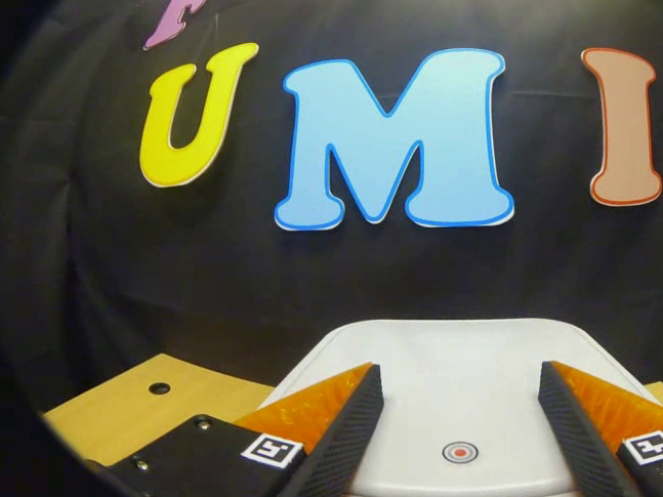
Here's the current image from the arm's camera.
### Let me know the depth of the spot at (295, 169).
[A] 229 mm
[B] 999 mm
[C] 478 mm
C

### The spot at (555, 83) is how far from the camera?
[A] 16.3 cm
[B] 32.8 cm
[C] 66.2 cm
B

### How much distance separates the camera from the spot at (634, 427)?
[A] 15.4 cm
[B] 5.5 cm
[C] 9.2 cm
B

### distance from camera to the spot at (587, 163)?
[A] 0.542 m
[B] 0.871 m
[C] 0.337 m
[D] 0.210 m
C

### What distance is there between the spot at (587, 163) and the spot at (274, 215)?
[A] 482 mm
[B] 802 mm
A

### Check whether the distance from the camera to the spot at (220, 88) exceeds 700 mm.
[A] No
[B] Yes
A

